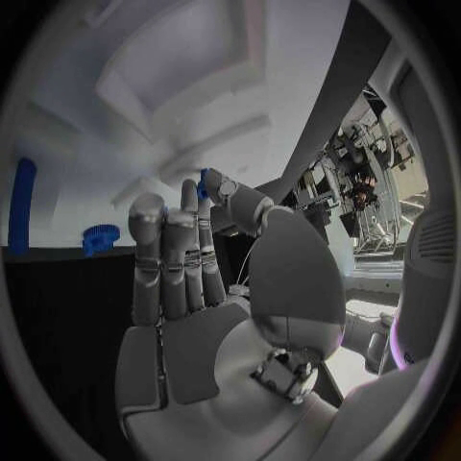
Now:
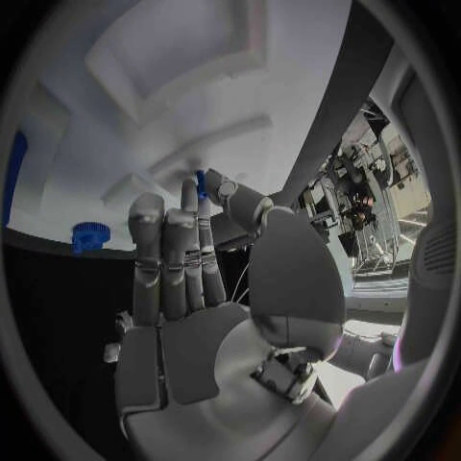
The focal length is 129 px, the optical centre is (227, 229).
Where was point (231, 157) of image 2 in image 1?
[233, 153]
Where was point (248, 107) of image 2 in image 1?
[247, 109]
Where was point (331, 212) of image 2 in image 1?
[332, 193]
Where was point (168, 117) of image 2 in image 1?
[173, 126]
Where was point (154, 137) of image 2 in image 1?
[160, 144]
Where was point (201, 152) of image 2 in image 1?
[203, 152]
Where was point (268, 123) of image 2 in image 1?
[267, 121]
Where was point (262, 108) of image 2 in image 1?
[261, 108]
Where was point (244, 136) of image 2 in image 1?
[244, 136]
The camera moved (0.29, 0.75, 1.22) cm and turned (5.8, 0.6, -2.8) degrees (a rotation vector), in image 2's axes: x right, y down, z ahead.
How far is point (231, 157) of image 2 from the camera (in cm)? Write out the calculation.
Match in image 1: (233, 153)
Lens distortion: too large to triangulate
Depth by eye ~ 11.9 cm
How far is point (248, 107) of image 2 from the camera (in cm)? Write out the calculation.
Match in image 1: (247, 109)
Lens distortion: too large to triangulate
Depth by eye ~ 7.9 cm
